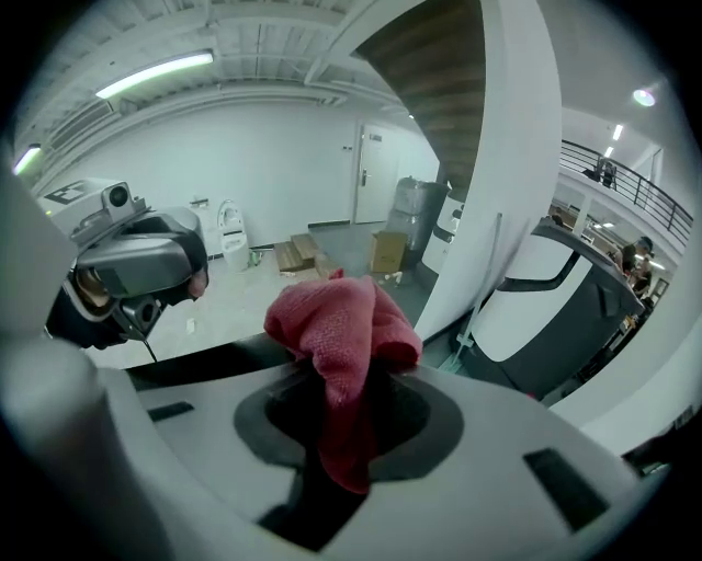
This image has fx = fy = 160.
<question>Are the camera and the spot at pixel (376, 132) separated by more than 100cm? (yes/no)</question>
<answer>yes</answer>
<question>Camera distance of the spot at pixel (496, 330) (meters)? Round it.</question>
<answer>approx. 0.77m</answer>
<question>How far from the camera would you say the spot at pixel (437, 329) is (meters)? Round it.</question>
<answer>approx. 1.10m</answer>
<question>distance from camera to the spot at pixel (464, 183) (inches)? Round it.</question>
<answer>approx. 82in</answer>
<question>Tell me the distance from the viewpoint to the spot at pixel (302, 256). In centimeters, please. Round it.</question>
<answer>approx. 243cm</answer>
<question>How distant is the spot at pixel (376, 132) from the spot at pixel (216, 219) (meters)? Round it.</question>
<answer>approx. 3.27m</answer>
